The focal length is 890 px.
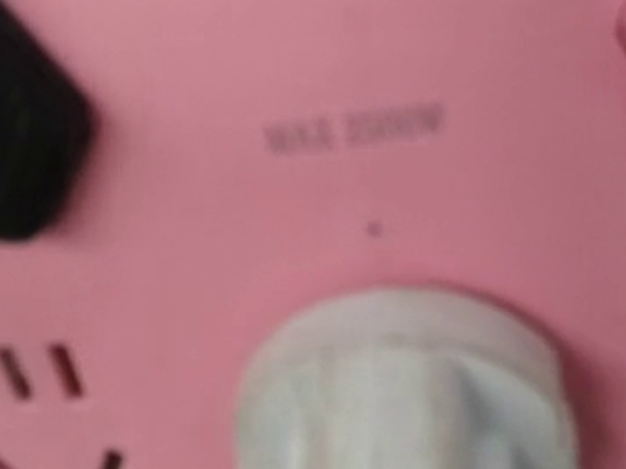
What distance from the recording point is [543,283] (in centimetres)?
8.2

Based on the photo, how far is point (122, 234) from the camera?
8.6 cm

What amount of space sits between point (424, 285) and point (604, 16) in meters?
0.030

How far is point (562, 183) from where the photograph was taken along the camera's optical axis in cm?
7.8

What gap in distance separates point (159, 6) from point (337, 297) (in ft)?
0.104

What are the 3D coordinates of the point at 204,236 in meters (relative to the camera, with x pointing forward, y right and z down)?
(0.085, -0.010, 0.000)

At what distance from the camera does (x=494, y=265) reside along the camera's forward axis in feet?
0.269

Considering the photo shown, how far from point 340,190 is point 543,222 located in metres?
0.019

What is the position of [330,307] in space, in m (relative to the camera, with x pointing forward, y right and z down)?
(0.084, 0.002, 0.007)

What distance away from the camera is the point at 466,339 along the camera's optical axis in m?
0.076

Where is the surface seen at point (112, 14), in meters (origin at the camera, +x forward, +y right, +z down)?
(0.077, -0.018, -0.019)

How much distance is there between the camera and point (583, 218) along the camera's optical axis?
0.079m

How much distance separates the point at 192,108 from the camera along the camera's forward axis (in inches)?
3.12

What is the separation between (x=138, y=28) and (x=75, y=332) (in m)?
0.034

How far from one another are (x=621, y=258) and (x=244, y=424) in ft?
0.126

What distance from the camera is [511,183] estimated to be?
0.257ft

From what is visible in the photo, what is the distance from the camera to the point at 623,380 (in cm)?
8.6
